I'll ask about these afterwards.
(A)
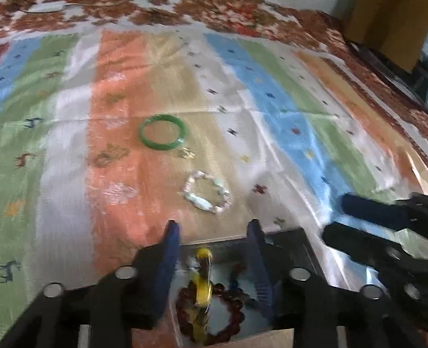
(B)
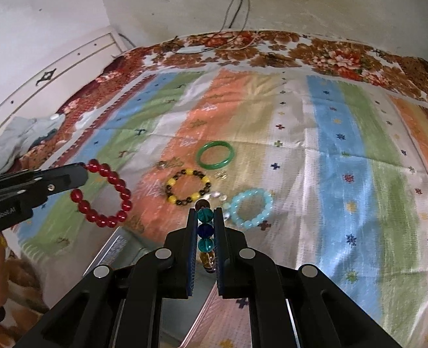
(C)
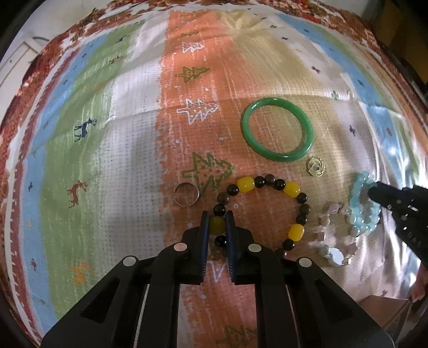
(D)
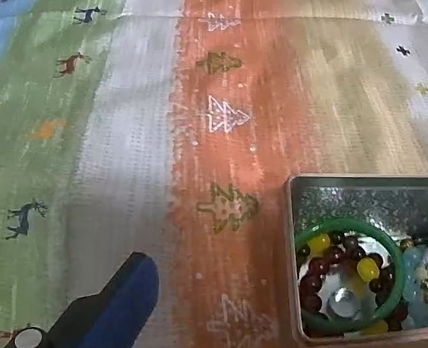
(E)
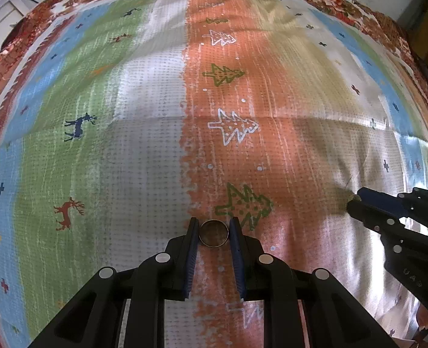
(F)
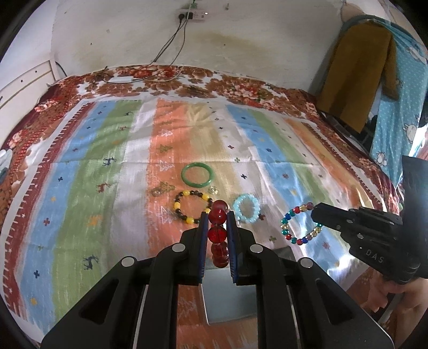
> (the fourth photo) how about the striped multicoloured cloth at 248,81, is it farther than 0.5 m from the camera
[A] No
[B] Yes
A
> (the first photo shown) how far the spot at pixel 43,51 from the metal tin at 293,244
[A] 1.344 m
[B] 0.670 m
B
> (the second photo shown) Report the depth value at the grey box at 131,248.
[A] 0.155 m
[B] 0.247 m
B
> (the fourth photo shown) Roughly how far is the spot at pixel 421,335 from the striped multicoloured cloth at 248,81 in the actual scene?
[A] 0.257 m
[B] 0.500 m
A
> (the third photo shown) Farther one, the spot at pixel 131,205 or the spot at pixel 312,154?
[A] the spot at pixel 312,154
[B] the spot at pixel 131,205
A
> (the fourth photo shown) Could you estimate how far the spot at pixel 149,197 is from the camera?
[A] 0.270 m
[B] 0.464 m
A
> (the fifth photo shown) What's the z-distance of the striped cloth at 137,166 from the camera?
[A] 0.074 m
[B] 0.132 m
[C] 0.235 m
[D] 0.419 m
B
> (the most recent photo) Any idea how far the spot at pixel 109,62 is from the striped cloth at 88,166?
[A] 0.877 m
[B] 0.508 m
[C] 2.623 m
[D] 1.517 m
A
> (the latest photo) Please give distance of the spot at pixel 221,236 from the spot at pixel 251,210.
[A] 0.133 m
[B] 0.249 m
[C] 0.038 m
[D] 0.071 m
B
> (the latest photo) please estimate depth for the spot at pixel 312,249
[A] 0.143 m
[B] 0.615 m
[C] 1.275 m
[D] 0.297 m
D
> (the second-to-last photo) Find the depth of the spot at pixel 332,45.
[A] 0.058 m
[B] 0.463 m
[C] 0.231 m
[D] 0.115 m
C
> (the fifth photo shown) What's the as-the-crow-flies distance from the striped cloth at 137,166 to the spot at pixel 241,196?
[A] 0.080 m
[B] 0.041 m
A
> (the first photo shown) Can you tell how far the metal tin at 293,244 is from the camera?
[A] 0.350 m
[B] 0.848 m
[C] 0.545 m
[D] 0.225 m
D
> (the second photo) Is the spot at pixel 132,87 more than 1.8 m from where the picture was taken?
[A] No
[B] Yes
A
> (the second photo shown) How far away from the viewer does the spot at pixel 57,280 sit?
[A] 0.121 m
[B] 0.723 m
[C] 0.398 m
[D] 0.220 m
D
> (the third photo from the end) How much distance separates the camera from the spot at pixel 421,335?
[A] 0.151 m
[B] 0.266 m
A
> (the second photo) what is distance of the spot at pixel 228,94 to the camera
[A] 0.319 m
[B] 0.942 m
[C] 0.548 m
C
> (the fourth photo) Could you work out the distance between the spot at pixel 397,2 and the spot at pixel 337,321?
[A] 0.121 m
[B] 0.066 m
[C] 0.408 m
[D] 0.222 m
C
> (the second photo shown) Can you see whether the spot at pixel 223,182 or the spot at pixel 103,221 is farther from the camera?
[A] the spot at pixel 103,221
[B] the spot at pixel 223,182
B
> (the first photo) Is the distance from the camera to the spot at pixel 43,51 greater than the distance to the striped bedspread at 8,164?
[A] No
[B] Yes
B
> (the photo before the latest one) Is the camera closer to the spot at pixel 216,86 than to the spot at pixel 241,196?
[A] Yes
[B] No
B
